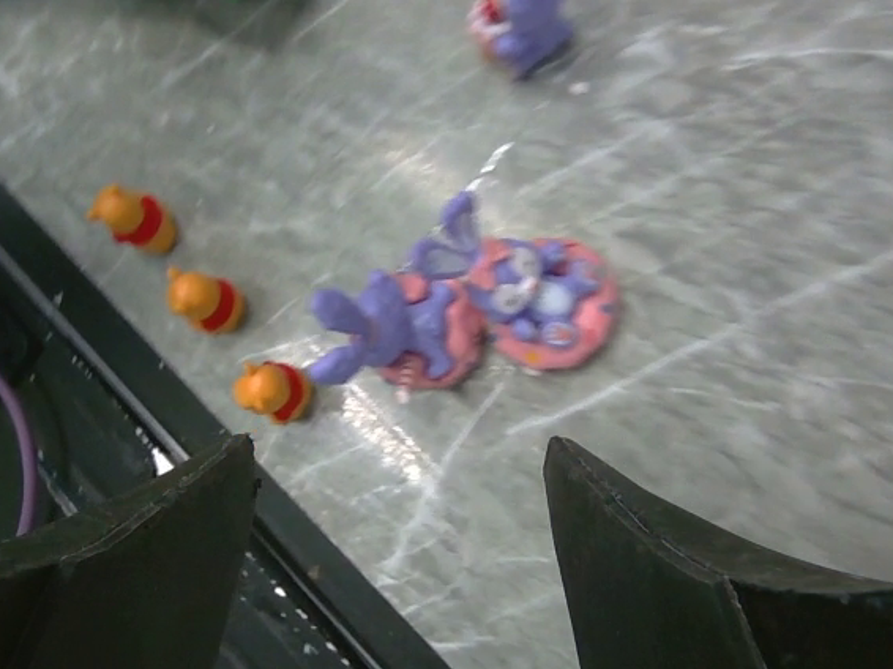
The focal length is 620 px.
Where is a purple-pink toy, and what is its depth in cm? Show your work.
Location: (519, 32)
Opposite edges: (477, 39), (571, 39)
Size in the image = 571 - 477 = 94 px
Real size ≈ 4.7 cm
Depth = focal length * real size / size in the image = 620 * 4.7 / 94 = 31.0 cm
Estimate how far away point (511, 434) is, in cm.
30.2
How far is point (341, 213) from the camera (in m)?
0.335
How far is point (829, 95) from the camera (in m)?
0.276
